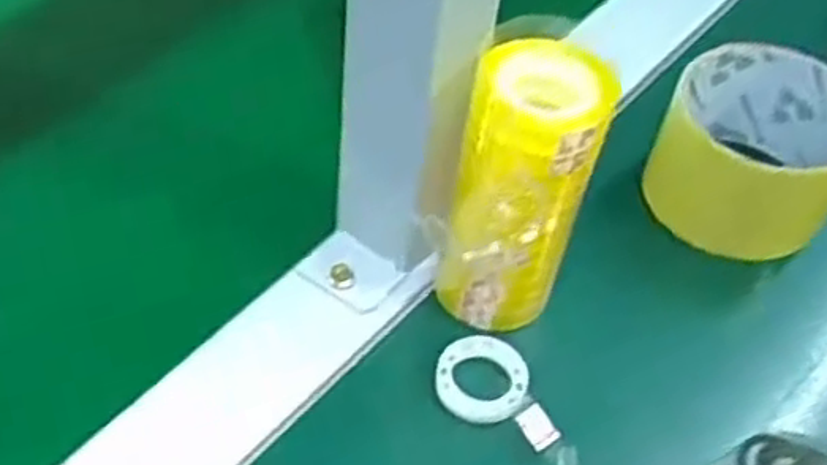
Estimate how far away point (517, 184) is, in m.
0.359
